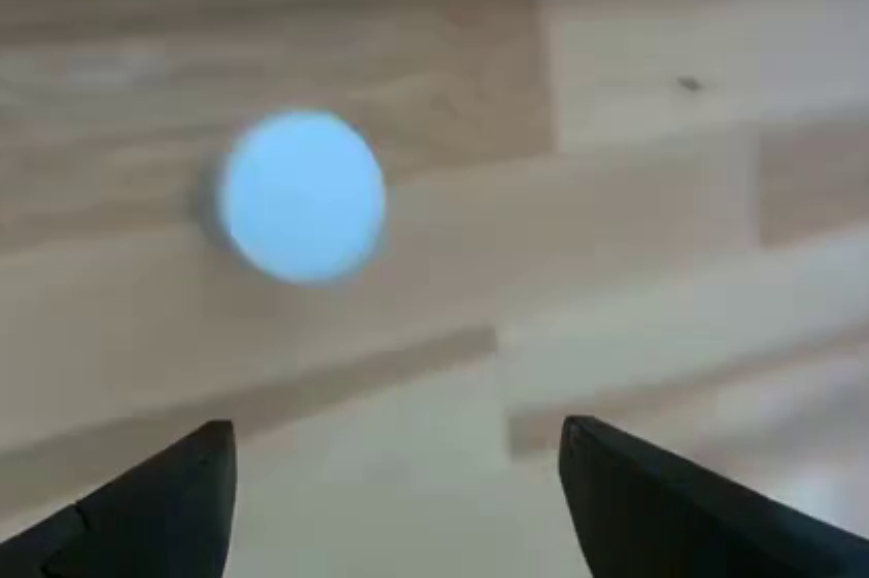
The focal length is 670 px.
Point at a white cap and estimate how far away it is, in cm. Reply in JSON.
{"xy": [302, 199], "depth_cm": 10.6}
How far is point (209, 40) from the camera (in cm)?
15.4
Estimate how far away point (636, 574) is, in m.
0.084
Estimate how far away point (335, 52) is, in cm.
16.4
